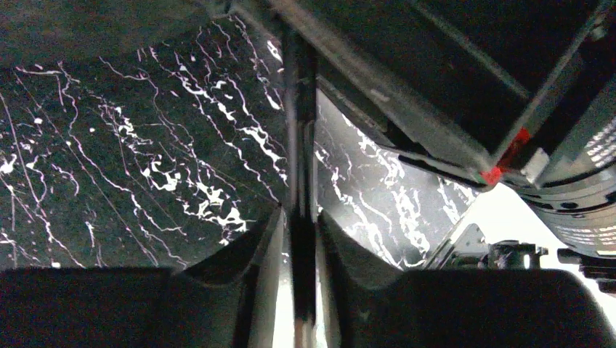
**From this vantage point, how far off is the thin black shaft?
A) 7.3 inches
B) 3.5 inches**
B)

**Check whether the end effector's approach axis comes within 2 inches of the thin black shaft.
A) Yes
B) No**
B)

